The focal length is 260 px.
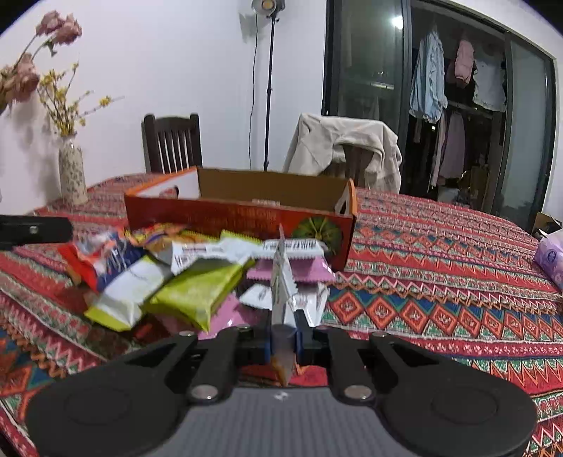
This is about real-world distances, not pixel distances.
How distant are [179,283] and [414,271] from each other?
0.933 feet

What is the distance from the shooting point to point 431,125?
2435 millimetres

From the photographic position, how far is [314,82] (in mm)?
1644

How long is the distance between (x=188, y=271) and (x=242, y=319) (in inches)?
2.43

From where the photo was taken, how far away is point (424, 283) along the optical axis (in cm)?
29.1

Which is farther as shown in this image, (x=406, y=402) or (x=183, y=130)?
(x=183, y=130)

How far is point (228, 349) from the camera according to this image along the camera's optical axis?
0.257 feet

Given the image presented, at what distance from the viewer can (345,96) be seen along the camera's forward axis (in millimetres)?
1751

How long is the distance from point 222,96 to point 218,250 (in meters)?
1.520

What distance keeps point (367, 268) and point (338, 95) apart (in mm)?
1921

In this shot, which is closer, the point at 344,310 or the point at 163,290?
the point at 163,290

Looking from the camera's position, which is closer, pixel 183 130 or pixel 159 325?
pixel 159 325

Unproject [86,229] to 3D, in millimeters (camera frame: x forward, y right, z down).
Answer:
(385, -362, -46)

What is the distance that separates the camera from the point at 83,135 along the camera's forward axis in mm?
585

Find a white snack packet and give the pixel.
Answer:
[281, 281]

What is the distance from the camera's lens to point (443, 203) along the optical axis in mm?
666

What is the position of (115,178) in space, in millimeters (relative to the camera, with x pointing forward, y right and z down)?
(766, -594, -270)

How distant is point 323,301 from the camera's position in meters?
0.228
